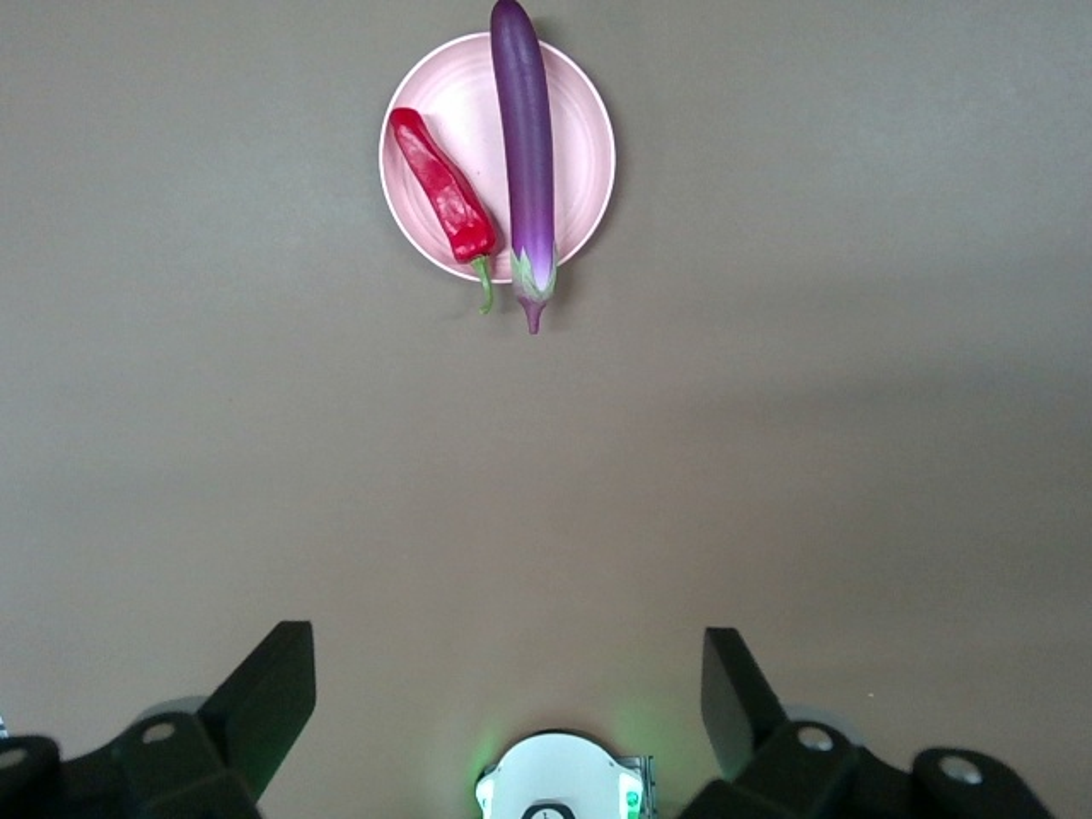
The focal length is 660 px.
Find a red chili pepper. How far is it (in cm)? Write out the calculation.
Pixel: (464, 220)
Edge pixels: (407, 108), (489, 271)
Size in the image = sqrt((489 - 407)^2 + (271 - 108)^2) = 182 px
Actual size ≈ 14.4 cm
Depth = focal length * actual size / size in the image = 660 * 14.4 / 182 = 52.2 cm
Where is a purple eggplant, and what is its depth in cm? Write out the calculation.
Pixel: (517, 52)
Edge pixels: (507, 168), (551, 163)
Size in the image = sqrt((551 - 507)^2 + (168 - 163)^2) = 44 px
Actual size ≈ 3.6 cm
Depth = focal length * actual size / size in the image = 660 * 3.6 / 44 = 54.0 cm
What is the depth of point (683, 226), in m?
0.580
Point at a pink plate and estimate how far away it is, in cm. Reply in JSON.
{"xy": [449, 86], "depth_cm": 55.2}
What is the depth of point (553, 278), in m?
0.547
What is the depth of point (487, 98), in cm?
55.4
